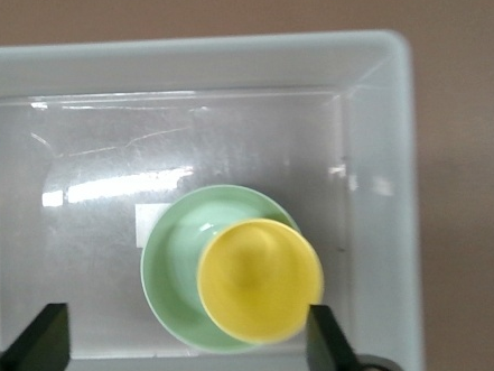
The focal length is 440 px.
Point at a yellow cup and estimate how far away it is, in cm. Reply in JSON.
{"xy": [260, 277], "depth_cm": 31.1}
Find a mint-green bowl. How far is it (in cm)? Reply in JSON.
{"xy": [205, 210], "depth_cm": 34.7}
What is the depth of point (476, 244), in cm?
34.7
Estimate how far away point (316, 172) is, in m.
0.351
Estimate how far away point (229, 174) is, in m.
0.353
